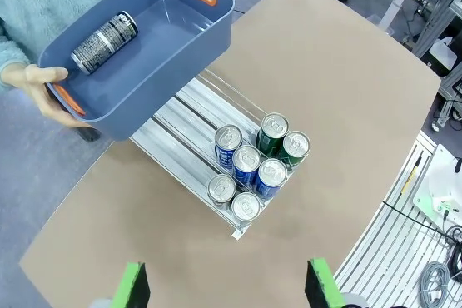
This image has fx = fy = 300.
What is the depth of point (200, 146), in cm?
68.1
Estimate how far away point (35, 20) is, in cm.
45.7
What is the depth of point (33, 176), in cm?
157.1
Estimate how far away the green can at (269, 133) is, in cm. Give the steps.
Real size ~ 4.4 cm
Opposite edges: (260, 129), (282, 139)
Size in pixels = sqrt((282 - 260)**2 + (139 - 129)**2) = 24 px
Depth = focal length * real size / size in pixels = 300 * 4.4 / 24 = 55.0 cm
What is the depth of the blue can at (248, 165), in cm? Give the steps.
Real size ~ 4.6 cm
Opposite edges: (233, 159), (257, 169)
Size in pixels = sqrt((257 - 233)**2 + (169 - 159)**2) = 26 px
Depth = focal length * real size / size in pixels = 300 * 4.6 / 26 = 53.1 cm
